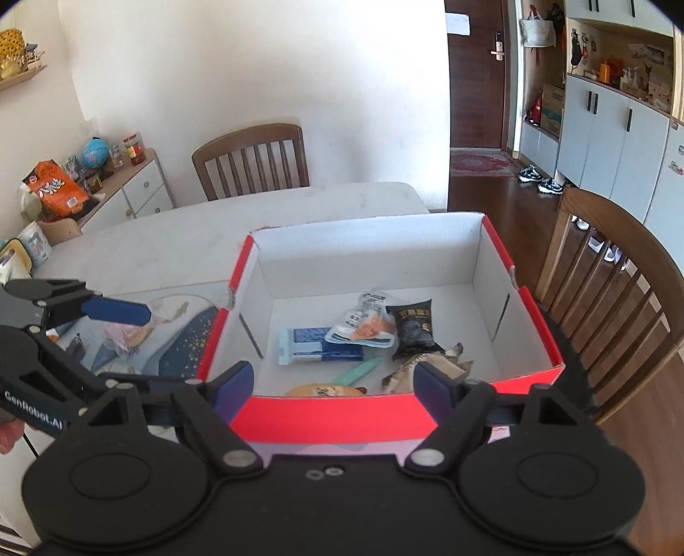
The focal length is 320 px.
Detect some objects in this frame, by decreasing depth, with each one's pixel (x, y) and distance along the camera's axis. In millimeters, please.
1. black sneaker: [529, 174]; 2119 mm
2. white drawer cabinet: [541, 149]; 2060 mm
3. black sneaker: [548, 185]; 1961 mm
4. wooden chair: [257, 156]; 1204 mm
5. glass jar: [133, 144]; 1084 mm
6. blue globe: [95, 154]; 1028 mm
7. red and white box: [308, 275]; 403 mm
8. clear plastic snack packet: [369, 324]; 349 mm
9. blue and white packet: [301, 344]; 344 mm
10. black snack packet: [414, 322]; 329 mm
11. brown crumpled packet: [400, 382]; 276 mm

